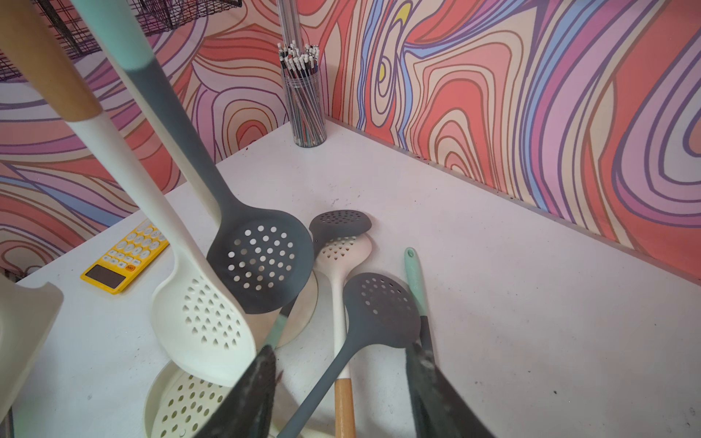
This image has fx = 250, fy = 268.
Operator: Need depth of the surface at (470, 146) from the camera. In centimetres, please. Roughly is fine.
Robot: Approx. 49 cm
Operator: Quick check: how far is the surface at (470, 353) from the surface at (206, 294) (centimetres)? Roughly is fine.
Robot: Approx. 31 cm
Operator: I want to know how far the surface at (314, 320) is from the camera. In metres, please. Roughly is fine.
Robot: Approx. 0.35 m
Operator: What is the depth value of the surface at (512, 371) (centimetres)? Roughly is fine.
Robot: Approx. 29 cm
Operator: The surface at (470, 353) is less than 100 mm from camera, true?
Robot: Nope
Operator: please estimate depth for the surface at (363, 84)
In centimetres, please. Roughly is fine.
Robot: Approx. 59 cm
